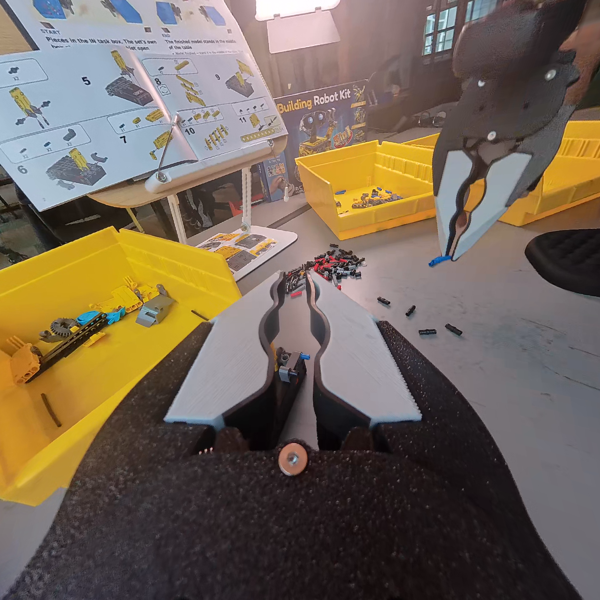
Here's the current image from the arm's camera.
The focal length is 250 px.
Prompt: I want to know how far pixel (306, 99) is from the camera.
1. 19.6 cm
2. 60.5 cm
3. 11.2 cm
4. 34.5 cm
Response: 2

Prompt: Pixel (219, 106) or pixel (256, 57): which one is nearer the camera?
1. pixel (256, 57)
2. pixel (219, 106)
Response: 2

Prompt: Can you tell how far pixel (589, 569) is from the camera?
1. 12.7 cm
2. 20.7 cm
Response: 1

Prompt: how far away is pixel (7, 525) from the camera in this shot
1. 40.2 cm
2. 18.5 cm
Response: 2

